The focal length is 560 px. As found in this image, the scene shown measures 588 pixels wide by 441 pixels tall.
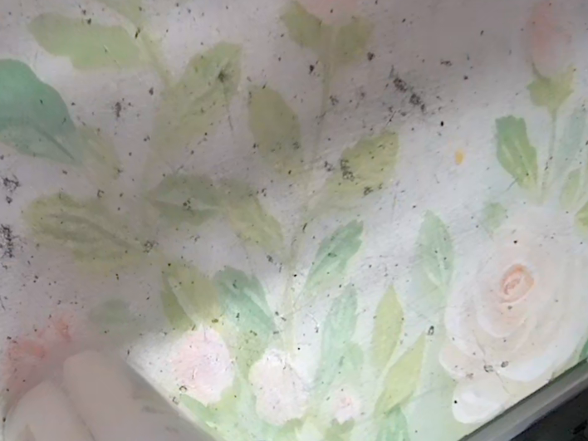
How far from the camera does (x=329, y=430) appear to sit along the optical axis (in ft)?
1.060

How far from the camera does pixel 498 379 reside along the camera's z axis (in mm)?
404

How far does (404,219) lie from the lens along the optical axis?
341mm

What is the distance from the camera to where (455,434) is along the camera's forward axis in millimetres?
385

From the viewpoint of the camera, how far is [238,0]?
270 mm

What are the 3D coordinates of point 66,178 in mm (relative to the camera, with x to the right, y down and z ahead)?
(-97, -18, 227)

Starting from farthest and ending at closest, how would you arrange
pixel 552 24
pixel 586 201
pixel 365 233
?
1. pixel 586 201
2. pixel 552 24
3. pixel 365 233

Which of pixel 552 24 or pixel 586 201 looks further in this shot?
pixel 586 201

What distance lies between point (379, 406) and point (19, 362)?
0.214 m

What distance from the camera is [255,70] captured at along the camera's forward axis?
0.278 m

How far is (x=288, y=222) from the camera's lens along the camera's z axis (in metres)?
0.295

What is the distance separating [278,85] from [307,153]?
0.035 metres

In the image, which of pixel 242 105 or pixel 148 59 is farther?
pixel 242 105

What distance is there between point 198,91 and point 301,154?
0.063m

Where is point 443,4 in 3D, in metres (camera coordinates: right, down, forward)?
(0.073, -0.104, 0.342)

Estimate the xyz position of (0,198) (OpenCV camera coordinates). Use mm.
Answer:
(-120, -10, 212)

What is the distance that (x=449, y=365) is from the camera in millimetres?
375

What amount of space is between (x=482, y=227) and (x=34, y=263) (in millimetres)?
269

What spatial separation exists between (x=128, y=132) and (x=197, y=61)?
4.5cm

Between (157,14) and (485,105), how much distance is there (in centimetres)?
20.4

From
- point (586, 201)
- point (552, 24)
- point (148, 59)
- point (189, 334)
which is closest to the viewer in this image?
point (148, 59)

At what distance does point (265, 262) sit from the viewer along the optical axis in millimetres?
289

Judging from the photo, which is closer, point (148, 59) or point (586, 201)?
point (148, 59)
